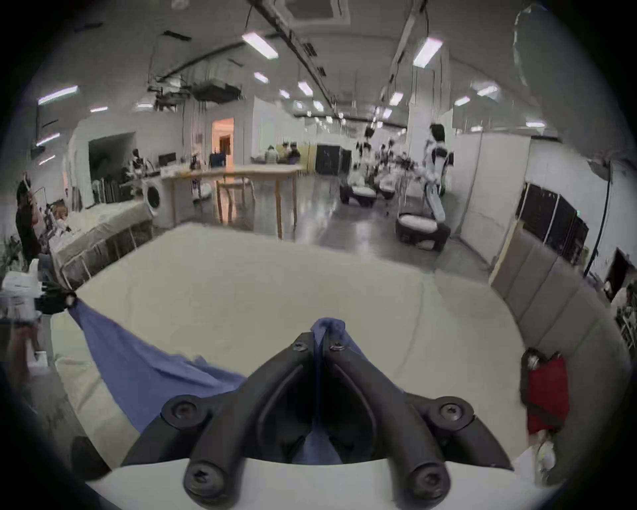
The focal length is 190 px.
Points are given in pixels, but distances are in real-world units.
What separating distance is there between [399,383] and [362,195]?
3.403m

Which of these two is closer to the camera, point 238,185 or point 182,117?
point 238,185

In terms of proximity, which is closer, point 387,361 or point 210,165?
point 387,361

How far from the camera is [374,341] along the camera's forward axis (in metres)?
0.486

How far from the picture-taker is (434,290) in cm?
70.9

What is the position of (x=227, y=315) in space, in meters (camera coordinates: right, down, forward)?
(-0.279, 0.183, 0.518)

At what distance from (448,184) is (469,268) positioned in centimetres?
164.0

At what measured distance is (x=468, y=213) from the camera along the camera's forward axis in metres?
2.314

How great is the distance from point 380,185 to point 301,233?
9.662 feet

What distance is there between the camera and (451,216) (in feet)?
9.198

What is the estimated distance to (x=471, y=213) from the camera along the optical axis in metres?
2.246

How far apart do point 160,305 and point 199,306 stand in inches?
6.39

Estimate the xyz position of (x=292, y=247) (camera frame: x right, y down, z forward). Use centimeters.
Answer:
(-13.3, -4.2, 94.0)

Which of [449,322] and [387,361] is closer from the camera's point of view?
[387,361]

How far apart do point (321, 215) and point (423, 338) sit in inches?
104.87

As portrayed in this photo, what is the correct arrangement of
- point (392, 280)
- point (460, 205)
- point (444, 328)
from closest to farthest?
1. point (444, 328)
2. point (392, 280)
3. point (460, 205)

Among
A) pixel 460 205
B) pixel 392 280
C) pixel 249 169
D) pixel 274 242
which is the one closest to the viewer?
pixel 392 280

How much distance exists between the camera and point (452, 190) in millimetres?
2751

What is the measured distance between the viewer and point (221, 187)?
2.754 metres

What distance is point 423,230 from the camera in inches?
78.85

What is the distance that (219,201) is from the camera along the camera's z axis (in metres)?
2.881

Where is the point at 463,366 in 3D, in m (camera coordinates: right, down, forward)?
(0.430, 0.329, 0.382)

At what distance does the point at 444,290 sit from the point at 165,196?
3022 millimetres
